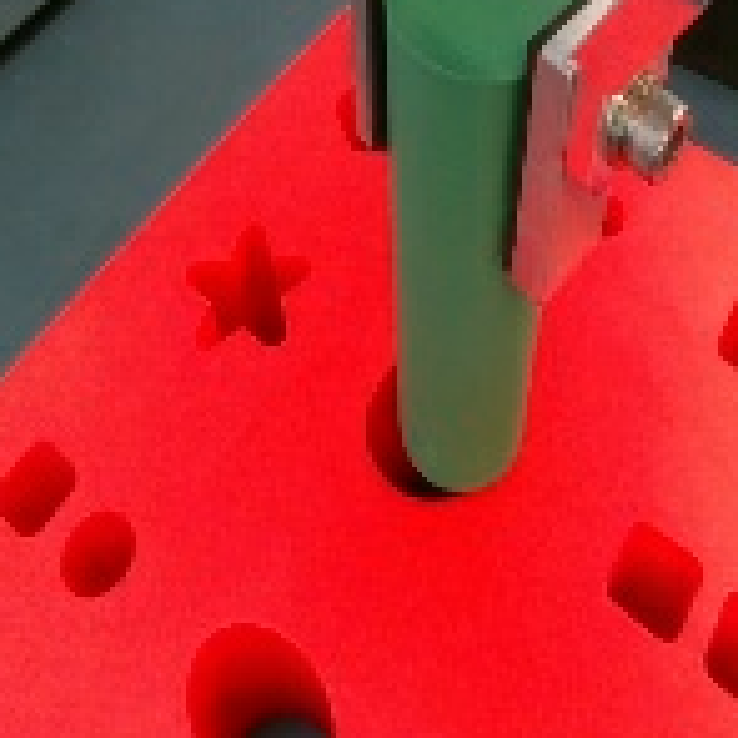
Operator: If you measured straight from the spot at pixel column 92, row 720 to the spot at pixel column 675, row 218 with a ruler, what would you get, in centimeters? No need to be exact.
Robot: 19
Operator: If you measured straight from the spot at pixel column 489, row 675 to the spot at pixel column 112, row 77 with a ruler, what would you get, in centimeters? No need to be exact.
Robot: 28
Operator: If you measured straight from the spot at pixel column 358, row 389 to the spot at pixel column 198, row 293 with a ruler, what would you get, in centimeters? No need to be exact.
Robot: 6
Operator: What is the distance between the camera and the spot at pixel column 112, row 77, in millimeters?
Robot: 361
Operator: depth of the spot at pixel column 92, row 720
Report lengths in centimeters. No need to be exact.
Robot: 18
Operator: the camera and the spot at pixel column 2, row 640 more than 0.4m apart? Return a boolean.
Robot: False
